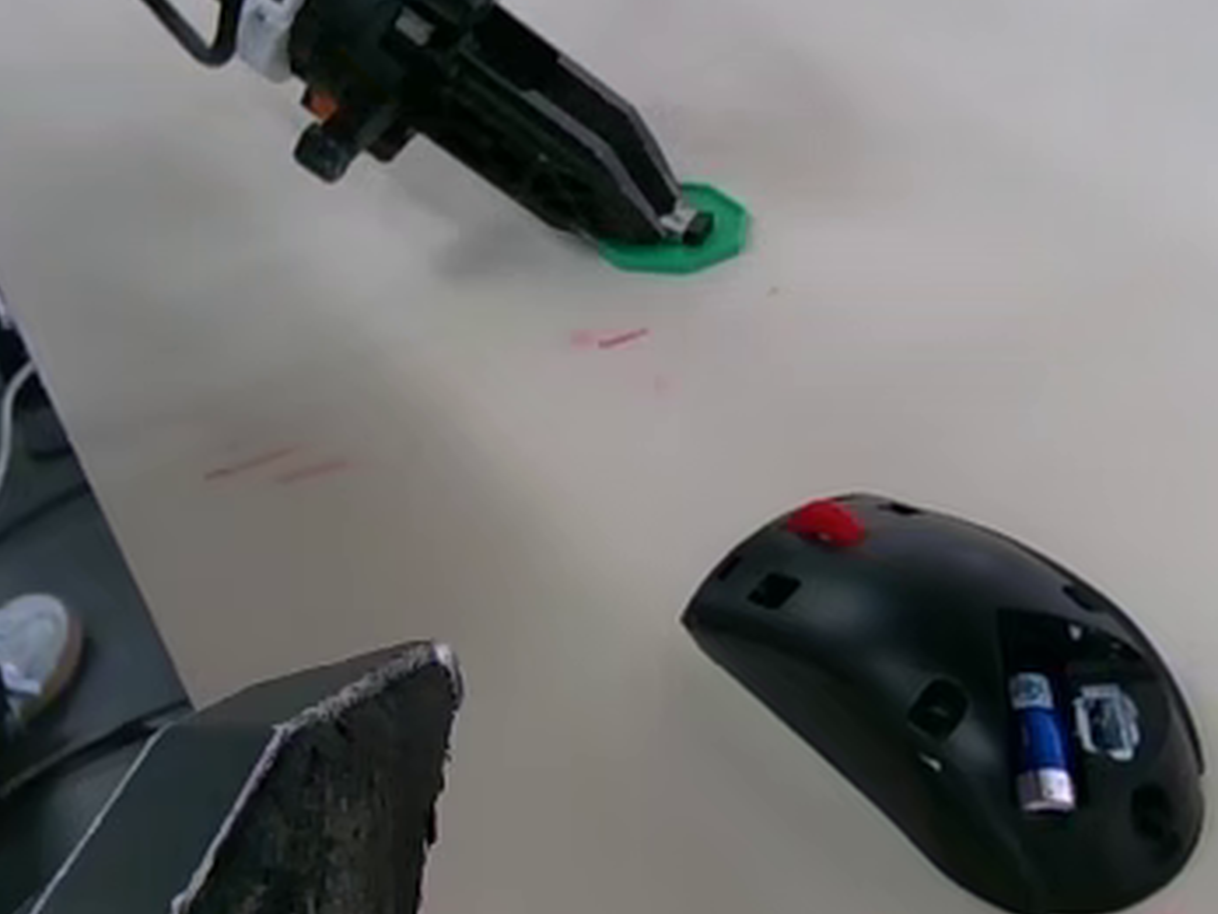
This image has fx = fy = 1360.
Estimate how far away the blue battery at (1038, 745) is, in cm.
23.3
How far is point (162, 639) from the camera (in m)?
0.284
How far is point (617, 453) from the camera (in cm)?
33.0
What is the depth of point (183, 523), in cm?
30.9
